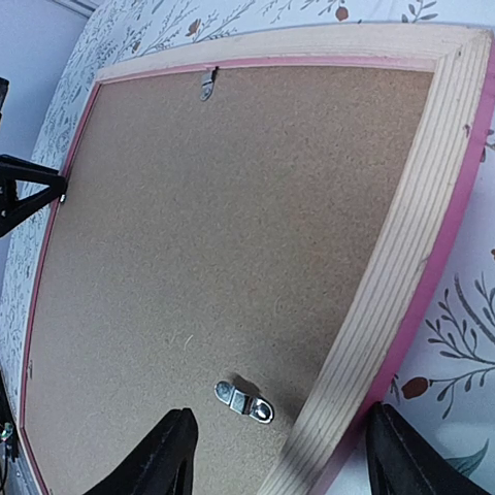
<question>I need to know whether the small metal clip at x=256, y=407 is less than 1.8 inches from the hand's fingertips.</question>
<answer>Yes.</answer>
